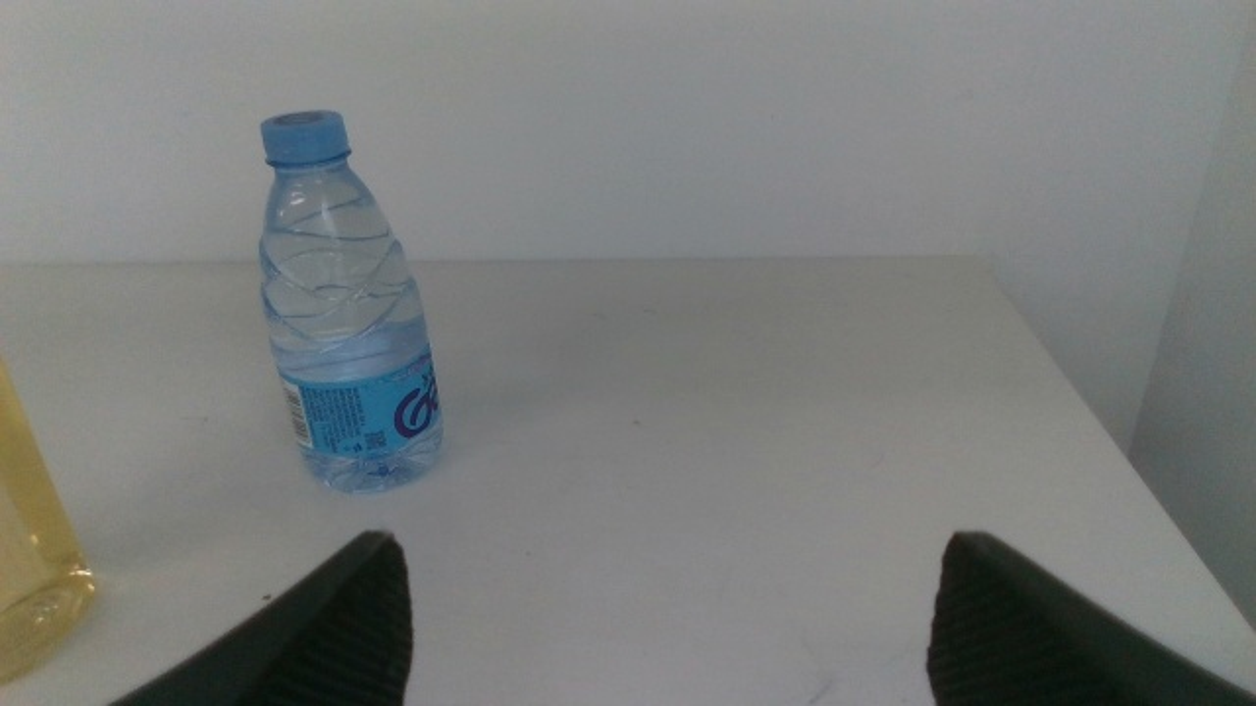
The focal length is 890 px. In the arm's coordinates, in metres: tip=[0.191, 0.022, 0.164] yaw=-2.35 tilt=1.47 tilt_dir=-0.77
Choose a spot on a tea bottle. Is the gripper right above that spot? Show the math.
Tea bottle: at (30, 530)
Spot straight below the gripper: below the picture
Offset right in the picture: about -0.224 m
Offset up in the picture: about 0.163 m
Picture right, in the arm's axes = (cos(yaw), sin(yaw)) = (cos(-2.35), sin(-2.35)) = (-0.703, -0.711)
Picture up, in the arm's axes = (-sin(yaw), cos(yaw)) = (0.711, -0.703)
Move = offset right * picture right + offset up * picture up = -0.224 * (-0.703, -0.711) + 0.163 * (0.711, -0.703) = (0.273, 0.045) m
Target = tip + move = (0.191, 0.022) + (0.273, 0.045) = (0.464, 0.067) m
Length of the move = sqrt(0.273^2 + 0.045^2) = 0.277 m
Lined up (within 0.02 m)? 0.277 >= 0.02, so no
